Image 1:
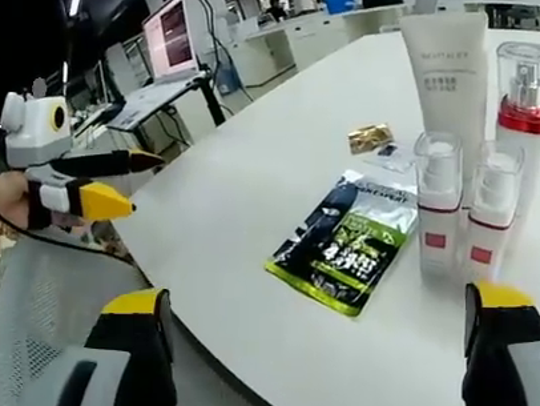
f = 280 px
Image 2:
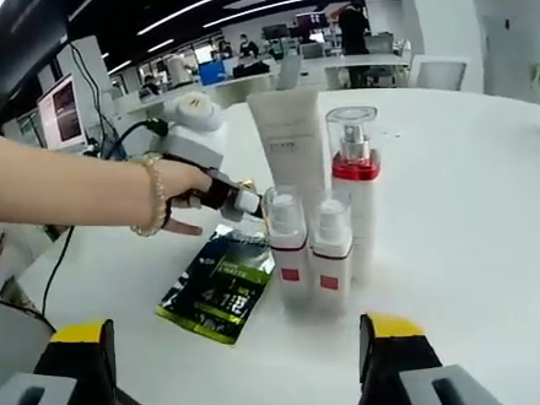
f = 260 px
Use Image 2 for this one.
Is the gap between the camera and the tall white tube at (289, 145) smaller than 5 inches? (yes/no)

No.

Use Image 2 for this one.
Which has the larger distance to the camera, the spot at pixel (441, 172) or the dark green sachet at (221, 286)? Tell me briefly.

That would be the spot at pixel (441, 172).

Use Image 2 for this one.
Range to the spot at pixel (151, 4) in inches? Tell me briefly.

I'd estimate 132.7 inches.

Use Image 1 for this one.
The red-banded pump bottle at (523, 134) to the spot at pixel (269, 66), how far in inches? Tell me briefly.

It's about 156.2 inches.

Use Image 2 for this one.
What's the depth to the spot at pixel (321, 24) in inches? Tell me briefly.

Looks like 163.3 inches.

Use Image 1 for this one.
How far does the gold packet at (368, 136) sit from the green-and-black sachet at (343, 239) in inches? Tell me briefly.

I get 7.9 inches.

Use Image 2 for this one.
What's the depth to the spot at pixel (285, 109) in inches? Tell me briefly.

7.9 inches or so.

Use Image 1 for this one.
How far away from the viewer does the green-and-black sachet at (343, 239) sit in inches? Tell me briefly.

Looks like 10.6 inches.

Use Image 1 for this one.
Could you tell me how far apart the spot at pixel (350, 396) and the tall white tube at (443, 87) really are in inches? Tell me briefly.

About 8.8 inches, straight-line.

